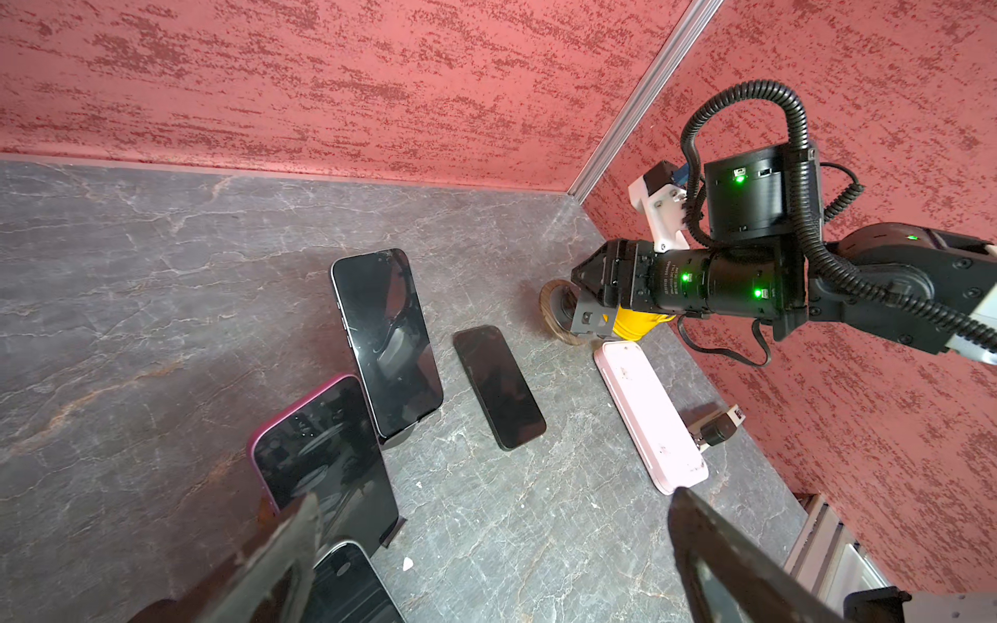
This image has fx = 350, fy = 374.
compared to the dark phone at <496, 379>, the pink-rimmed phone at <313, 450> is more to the left in this shot.
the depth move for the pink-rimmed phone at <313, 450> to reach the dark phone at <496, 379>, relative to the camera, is farther
